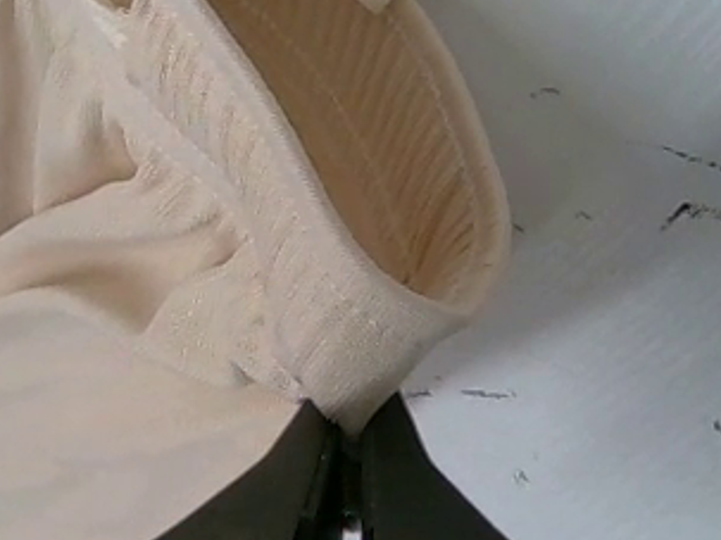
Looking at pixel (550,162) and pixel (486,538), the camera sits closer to pixel (486,538).
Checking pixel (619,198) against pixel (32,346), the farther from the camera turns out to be pixel (32,346).
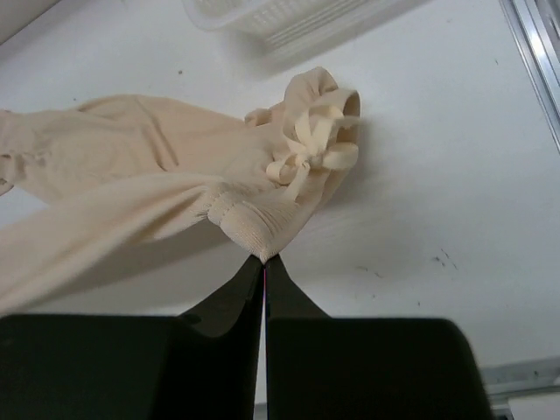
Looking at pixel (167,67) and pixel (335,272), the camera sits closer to pixel (335,272).
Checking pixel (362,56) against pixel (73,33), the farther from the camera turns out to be pixel (73,33).
